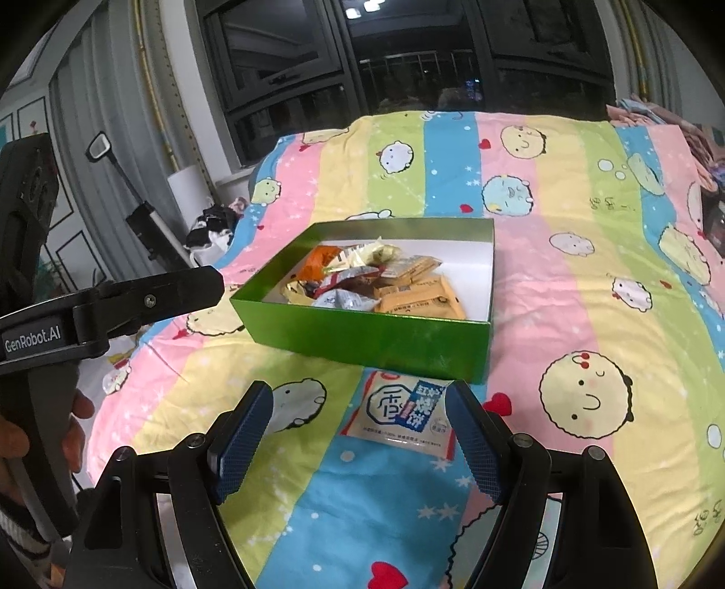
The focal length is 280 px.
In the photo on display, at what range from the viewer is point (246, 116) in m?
1.04

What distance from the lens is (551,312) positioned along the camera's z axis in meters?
0.26

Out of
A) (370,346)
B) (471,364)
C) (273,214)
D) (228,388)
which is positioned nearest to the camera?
(471,364)

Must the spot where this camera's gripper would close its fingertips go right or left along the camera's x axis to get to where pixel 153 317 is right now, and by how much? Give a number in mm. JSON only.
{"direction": "left", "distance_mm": 77}

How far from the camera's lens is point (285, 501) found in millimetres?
174

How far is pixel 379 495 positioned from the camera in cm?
16.8

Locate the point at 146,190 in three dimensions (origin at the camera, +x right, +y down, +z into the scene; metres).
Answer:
(-1.195, -0.668, 1.120)

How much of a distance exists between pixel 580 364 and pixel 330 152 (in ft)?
2.02

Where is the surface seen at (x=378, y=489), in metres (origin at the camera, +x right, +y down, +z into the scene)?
(0.013, 0.129, 0.172)

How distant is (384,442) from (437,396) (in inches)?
2.19

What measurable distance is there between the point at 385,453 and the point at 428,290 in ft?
0.55

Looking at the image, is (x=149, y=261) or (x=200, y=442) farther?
(x=149, y=261)

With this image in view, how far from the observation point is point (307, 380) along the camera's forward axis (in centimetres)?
27.3

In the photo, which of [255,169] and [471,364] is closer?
[471,364]

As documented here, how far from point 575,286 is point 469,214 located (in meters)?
0.27

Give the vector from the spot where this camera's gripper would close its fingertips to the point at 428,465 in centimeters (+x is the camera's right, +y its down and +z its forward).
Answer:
(4.9, 7.7, 4.9)

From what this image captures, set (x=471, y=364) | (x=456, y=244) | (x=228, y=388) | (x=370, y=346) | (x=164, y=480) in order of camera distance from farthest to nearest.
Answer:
(x=456, y=244) > (x=228, y=388) > (x=370, y=346) > (x=471, y=364) > (x=164, y=480)

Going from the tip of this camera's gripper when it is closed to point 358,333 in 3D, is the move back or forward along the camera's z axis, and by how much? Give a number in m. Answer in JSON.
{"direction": "forward", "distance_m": 0.104}

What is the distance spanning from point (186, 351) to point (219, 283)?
0.973 ft

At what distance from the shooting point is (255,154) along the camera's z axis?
46.97 inches

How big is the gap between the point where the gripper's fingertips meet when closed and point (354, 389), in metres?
0.13

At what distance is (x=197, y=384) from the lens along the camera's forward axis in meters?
0.30

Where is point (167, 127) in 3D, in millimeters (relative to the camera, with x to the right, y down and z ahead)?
(-903, -861, 865)

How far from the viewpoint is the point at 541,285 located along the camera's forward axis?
291 millimetres

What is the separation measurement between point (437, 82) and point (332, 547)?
4.502 ft

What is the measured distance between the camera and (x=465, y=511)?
5.58 inches

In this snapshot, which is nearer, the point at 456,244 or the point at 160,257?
the point at 456,244
